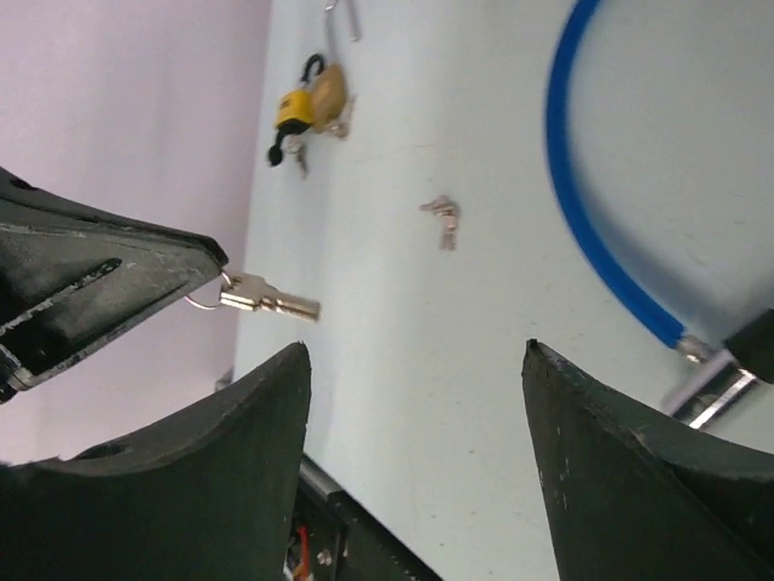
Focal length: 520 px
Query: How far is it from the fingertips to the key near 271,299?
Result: about 9.5 cm
